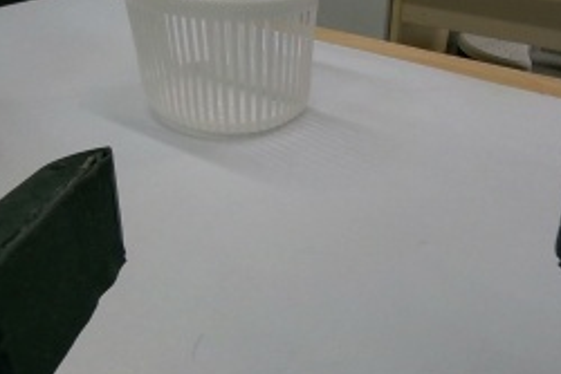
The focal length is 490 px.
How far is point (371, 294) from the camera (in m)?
0.216
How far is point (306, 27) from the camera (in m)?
0.319
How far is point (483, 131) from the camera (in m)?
0.345
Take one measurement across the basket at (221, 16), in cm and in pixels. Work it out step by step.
Real size ≈ 12.5 cm
Edges: (135, 38), (317, 1)
Size in pixels = sqrt((317 - 135)^2 + (38 - 1)^2) = 186 px
